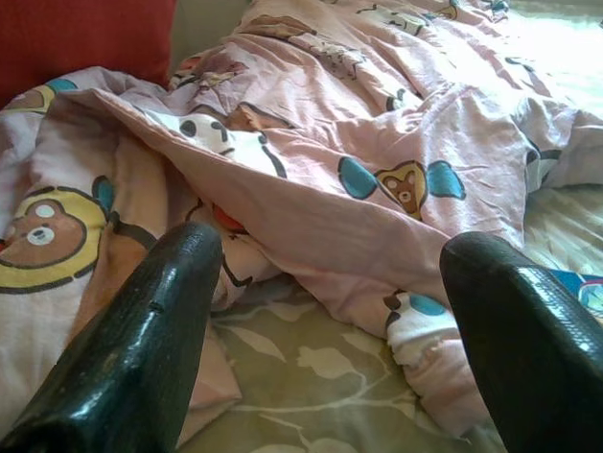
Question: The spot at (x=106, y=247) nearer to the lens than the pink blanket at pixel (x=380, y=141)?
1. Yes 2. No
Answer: 1

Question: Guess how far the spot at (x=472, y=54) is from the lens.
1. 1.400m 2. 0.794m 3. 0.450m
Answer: 2

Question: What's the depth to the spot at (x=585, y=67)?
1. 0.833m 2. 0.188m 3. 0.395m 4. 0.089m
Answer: 1

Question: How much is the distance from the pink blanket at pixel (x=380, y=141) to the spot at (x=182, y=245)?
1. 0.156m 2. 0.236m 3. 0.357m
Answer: 3

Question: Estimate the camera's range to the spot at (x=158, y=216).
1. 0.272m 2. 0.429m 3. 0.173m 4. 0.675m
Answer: 1

